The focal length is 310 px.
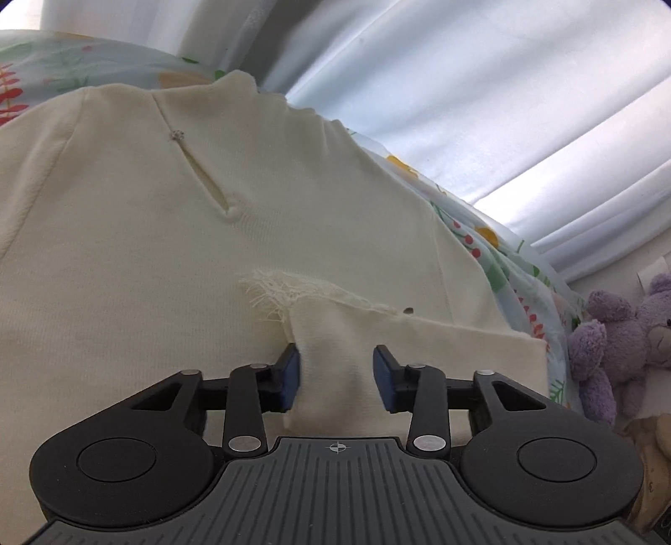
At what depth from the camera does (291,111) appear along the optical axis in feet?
0.786

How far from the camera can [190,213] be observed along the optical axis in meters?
0.161

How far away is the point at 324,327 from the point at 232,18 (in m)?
0.288

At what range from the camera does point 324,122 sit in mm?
265

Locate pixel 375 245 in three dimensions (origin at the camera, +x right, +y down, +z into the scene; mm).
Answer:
(28, -25, 239)

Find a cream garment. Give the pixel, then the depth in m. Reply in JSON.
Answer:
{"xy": [168, 252], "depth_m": 0.146}

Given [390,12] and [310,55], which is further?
[310,55]

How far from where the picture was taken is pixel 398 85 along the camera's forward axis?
0.302m

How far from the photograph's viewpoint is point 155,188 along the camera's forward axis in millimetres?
154

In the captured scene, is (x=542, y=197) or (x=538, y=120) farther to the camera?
(x=542, y=197)

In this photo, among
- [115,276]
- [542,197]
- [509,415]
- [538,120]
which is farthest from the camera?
[542,197]

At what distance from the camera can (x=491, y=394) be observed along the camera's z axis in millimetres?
79

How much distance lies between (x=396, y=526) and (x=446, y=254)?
28.1cm

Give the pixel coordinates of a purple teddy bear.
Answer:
(617, 336)

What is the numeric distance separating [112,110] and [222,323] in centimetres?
16.0

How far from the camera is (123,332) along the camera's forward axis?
0.117 meters

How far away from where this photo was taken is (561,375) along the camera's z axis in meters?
0.355

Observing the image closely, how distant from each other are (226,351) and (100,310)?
0.066 m

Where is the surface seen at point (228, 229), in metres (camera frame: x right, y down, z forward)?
(-0.063, -0.028, 0.172)
